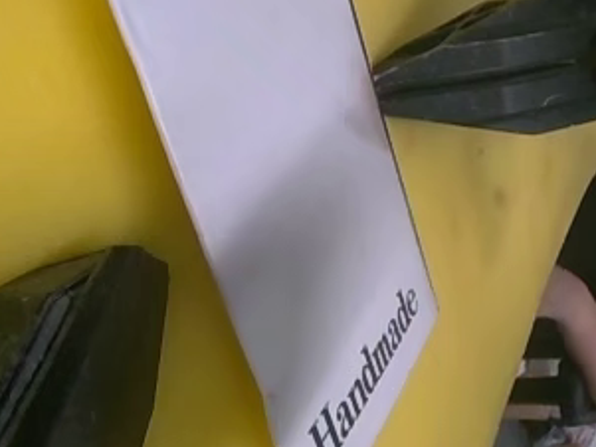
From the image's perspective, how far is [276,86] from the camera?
0.113m

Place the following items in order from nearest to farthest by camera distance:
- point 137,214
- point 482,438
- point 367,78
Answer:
point 137,214 → point 367,78 → point 482,438

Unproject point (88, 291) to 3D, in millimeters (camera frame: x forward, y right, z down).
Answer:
(71, -19, 6)

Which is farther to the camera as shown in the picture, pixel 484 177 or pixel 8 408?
pixel 484 177

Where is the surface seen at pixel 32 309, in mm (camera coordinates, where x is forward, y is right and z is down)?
(69, -23, 8)

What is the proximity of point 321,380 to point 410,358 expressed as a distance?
34mm

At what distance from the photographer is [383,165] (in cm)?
14.4

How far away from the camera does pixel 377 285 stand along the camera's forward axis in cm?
13.6

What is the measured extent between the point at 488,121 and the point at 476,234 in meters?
0.051

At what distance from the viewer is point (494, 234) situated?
0.720ft

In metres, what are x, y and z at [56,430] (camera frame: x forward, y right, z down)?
(0.061, -0.019, 0.016)

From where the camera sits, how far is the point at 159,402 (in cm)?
9.4

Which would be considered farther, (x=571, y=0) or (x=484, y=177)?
(x=484, y=177)

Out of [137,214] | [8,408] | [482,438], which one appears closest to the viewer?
[8,408]

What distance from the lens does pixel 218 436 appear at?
0.335 ft

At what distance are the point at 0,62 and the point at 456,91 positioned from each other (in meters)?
0.099

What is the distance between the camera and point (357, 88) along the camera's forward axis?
0.138 metres

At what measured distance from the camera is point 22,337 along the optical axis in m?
0.066

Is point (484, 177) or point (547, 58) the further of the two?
point (484, 177)

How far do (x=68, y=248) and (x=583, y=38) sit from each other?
4.84 inches

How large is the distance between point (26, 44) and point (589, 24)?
123mm

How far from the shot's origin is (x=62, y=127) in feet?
0.281
